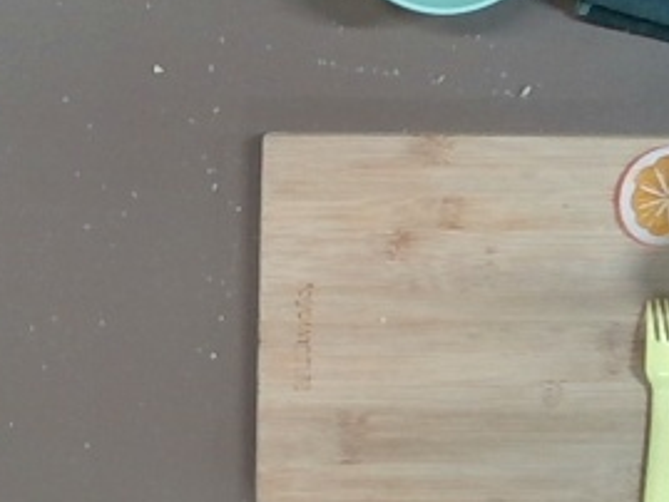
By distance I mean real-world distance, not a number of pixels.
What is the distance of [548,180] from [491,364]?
0.376 feet

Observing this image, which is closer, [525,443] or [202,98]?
[202,98]

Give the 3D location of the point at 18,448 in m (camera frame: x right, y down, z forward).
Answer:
(-0.199, 0.125, 0.587)

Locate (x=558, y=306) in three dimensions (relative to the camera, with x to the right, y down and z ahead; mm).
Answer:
(130, 33, 590)

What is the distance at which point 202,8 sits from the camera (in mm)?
539

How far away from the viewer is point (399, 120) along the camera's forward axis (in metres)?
0.566

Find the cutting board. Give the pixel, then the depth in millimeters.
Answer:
(538,319), 591 millimeters

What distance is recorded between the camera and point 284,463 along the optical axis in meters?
0.595

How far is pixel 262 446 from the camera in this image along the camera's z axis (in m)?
0.591

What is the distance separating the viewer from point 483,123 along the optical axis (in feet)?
1.877

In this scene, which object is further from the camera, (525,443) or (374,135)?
(525,443)

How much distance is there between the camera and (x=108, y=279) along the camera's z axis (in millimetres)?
568

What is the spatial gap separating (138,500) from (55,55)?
28.2 centimetres

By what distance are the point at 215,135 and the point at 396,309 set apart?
0.486 feet

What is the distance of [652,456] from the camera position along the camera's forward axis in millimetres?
618

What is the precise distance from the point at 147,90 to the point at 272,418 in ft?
0.692

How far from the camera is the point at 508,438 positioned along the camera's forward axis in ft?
1.998

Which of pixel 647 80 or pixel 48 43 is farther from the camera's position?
pixel 647 80
